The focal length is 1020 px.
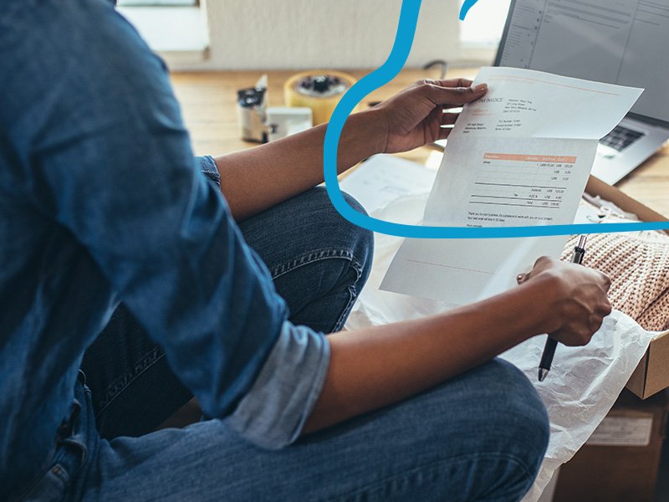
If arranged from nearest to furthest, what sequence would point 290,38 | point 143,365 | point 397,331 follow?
point 397,331
point 143,365
point 290,38

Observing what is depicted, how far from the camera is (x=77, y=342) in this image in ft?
2.88

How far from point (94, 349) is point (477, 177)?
470 millimetres

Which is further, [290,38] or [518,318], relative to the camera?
[290,38]

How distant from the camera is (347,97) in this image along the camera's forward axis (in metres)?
1.14

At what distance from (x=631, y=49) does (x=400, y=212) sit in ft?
1.52

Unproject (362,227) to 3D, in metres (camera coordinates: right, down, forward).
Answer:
(0.03, -0.03, 1.25)

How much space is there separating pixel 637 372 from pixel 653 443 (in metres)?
0.33

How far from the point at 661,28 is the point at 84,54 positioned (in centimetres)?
106

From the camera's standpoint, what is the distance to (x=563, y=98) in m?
1.14

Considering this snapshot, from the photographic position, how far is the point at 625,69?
156 cm

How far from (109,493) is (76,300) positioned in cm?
20

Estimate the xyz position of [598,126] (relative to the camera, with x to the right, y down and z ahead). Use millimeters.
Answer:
(293, -138, 1106)

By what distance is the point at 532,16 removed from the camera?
1.59 m

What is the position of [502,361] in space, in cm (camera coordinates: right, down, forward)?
(17, 11, 101)

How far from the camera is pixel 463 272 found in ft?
3.95

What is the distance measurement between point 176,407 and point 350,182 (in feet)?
1.48

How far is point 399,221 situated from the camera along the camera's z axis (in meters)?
1.43

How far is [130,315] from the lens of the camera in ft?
3.85

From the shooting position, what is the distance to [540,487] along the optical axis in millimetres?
1131

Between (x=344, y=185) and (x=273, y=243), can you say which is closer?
(x=273, y=243)

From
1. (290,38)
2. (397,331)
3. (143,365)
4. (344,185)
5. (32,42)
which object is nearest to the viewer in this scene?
(32,42)

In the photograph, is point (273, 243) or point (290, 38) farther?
point (290, 38)
